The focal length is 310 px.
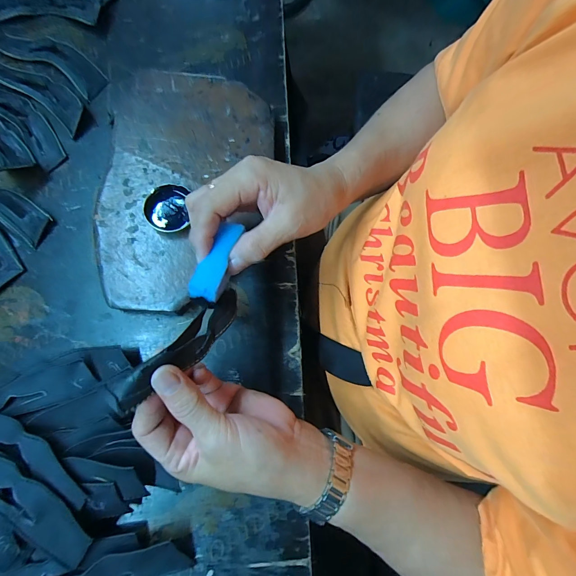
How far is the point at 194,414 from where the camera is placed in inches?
7.43

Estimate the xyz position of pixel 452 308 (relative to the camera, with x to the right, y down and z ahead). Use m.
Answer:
(0.097, 0.012, 0.181)

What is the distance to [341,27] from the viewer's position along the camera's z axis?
1.284 meters

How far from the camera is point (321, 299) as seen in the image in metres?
0.354

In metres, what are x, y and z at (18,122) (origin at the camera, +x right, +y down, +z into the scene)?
(-0.306, -0.188, 0.349)

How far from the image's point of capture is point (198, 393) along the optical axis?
194mm

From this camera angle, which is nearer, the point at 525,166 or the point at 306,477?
the point at 525,166

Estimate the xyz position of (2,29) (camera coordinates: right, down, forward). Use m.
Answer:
(-0.353, -0.319, 0.380)

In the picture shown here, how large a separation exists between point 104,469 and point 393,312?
10.22 inches

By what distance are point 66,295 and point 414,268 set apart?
322 millimetres

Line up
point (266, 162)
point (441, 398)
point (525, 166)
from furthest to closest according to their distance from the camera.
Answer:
point (266, 162)
point (441, 398)
point (525, 166)

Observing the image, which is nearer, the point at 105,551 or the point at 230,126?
the point at 105,551

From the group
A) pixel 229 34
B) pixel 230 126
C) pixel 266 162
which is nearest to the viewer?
pixel 266 162

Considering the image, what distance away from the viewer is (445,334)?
182 millimetres

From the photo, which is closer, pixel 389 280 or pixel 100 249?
pixel 389 280

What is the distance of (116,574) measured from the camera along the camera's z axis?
242 mm

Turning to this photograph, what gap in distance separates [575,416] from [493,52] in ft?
0.774

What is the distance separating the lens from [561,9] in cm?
15.3

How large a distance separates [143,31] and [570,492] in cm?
57.0

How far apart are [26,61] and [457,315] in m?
0.537

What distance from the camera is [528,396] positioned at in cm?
14.6

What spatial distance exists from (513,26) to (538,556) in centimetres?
32.9

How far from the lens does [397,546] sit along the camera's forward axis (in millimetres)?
220
